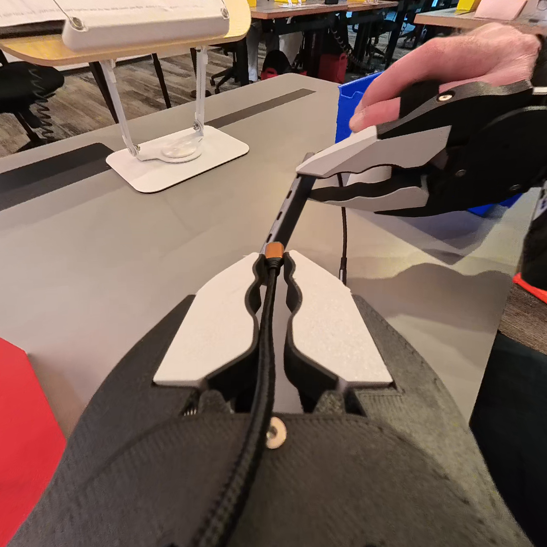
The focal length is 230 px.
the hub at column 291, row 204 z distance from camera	18.6 cm.
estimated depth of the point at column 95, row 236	30.1 cm.
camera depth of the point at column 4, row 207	33.3 cm.
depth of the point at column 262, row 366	7.1 cm.
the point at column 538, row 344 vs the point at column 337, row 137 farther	The point at column 538, row 344.
